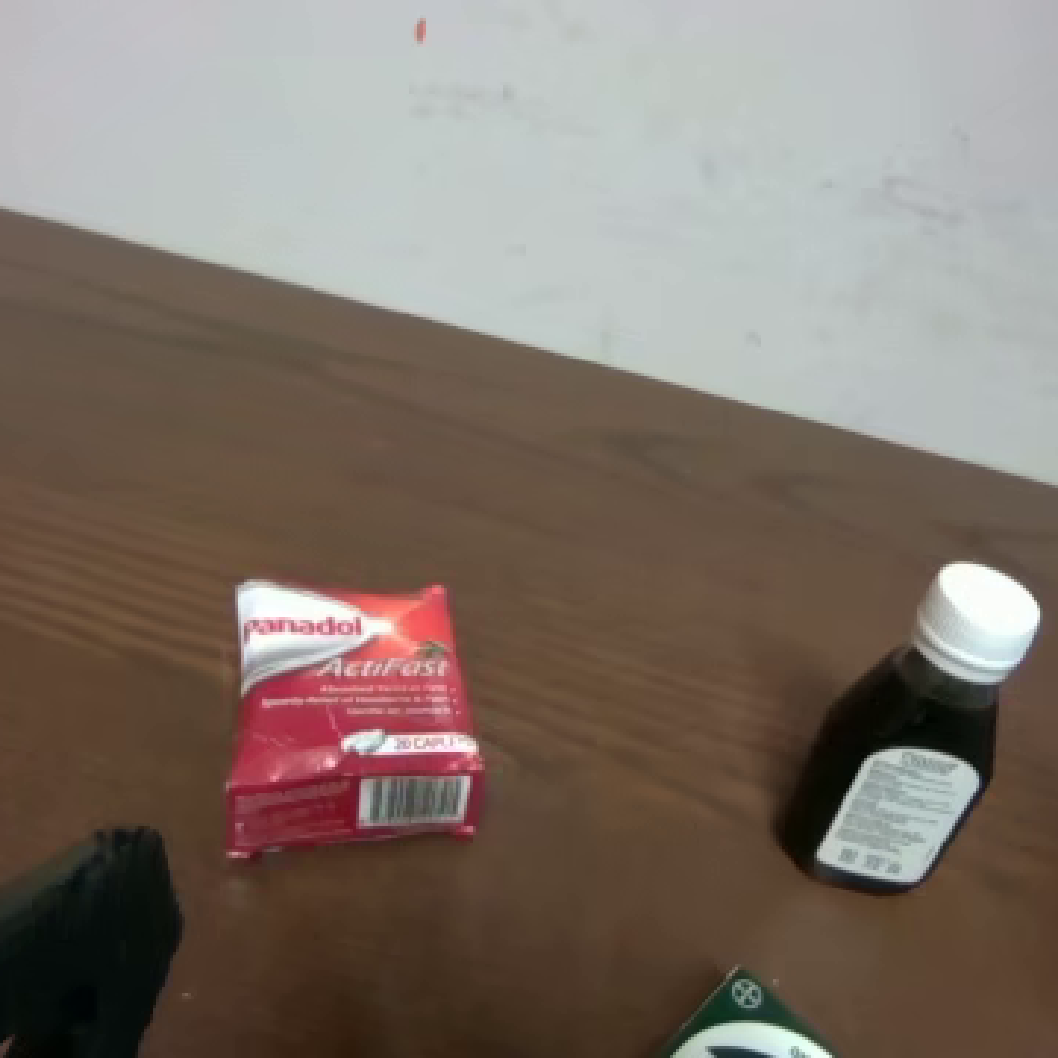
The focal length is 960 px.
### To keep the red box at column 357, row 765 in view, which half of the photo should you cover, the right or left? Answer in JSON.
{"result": "right"}

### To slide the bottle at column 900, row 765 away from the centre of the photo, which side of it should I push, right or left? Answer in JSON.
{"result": "left"}

